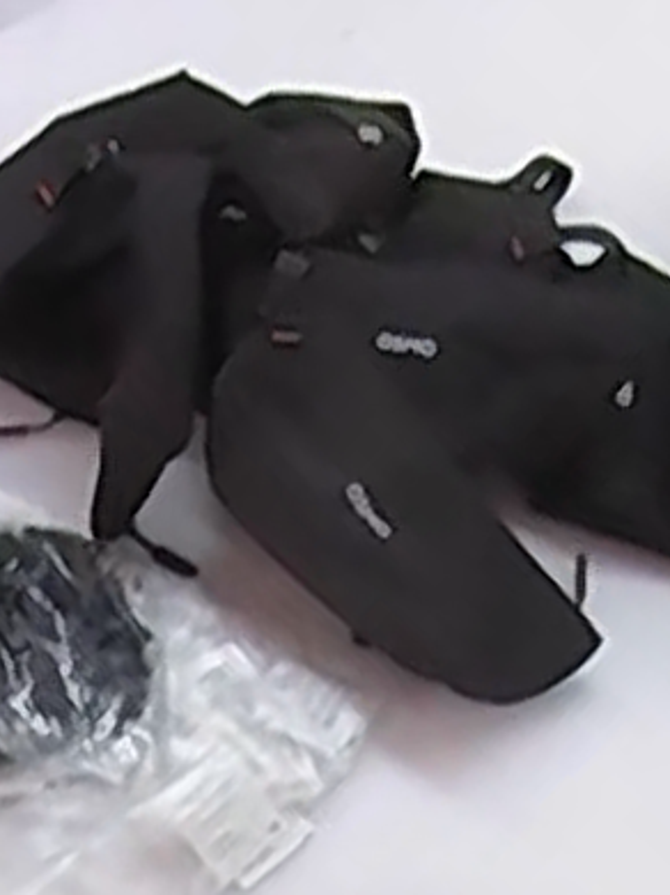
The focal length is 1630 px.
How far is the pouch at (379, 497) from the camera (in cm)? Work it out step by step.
Endpoints: (228, 360), (556, 686)
Actual size ≈ 20.3 cm
Size in pixels = √((556 - 228)² + (686 - 360)²) = 462 px
Distance = focal length · actual size / size in pixels = 1630 · 20.3 / 462 = 71.6 cm
